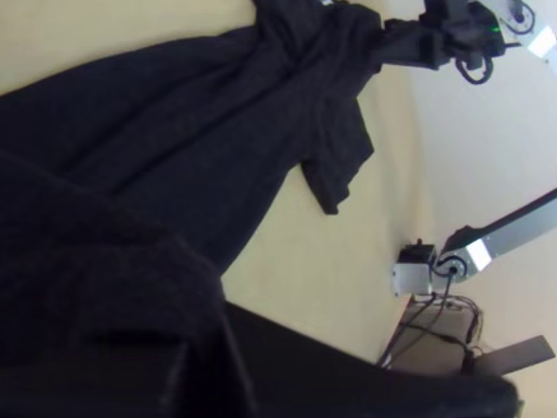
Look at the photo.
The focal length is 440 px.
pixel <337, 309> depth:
20.0 inches
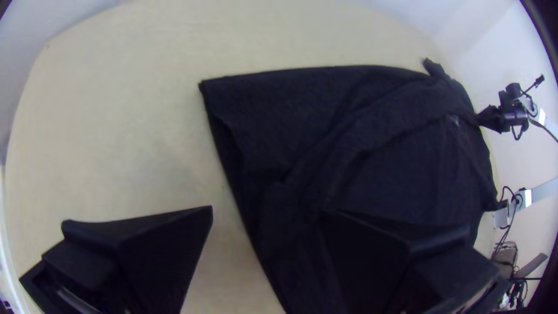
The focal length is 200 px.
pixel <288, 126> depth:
6.1 inches
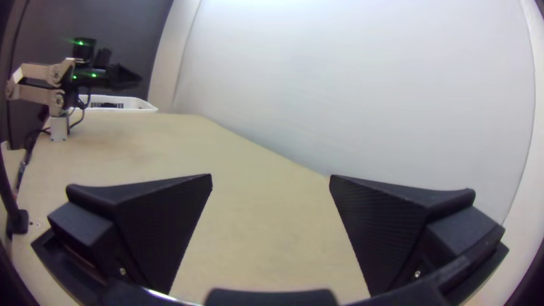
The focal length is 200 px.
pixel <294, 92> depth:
27.9 inches
